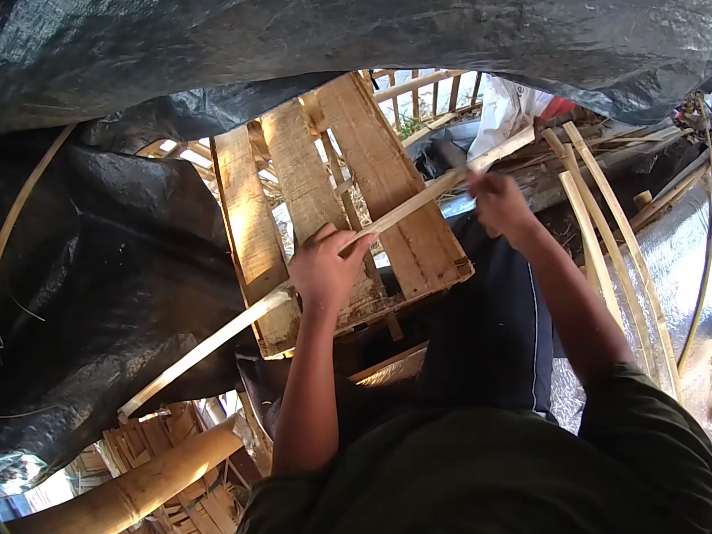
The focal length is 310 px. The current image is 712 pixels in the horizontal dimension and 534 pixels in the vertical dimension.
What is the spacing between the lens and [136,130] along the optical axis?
0.567m

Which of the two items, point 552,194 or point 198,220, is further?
point 552,194

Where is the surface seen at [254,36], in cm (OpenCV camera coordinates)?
(-11.7, -24.1, 24.8)

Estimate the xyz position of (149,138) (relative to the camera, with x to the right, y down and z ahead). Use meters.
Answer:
(-0.561, -0.325, 0.632)

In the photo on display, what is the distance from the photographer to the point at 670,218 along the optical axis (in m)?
0.448

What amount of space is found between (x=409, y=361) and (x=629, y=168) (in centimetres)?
126.5

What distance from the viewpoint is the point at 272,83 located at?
0.500m

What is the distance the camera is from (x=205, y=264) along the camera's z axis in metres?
0.820

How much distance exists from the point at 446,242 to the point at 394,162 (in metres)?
0.151

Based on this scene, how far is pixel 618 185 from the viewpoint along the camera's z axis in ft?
3.159

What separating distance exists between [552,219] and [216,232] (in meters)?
1.184

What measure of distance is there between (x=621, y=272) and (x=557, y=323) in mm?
314

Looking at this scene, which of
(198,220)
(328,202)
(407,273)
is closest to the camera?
(407,273)

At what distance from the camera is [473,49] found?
0.324 meters

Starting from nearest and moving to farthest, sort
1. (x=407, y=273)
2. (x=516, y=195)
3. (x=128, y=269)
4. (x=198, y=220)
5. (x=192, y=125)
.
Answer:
(x=516, y=195) < (x=407, y=273) < (x=192, y=125) < (x=128, y=269) < (x=198, y=220)

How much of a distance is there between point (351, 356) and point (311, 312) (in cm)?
37.8

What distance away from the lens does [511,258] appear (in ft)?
1.573

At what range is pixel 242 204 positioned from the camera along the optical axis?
1.696 ft

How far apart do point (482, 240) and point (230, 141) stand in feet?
1.731

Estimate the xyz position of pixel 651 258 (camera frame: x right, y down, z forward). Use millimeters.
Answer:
(658, -10, 451)

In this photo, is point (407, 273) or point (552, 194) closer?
point (407, 273)

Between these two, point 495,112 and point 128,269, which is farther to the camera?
point 495,112

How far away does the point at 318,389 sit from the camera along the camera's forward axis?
380 millimetres
